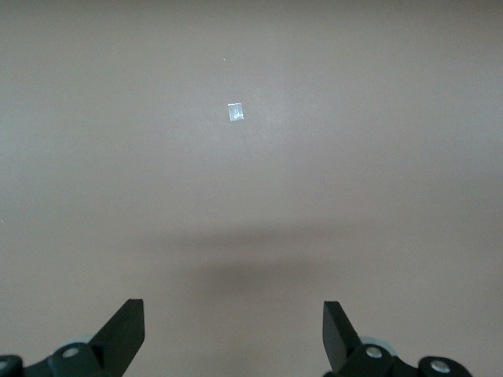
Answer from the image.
To center the small pale scrap on the gripper's axis, what sideways and vertical motion is required? Roughly is fine.
=> Left 0.03m, up 0.18m
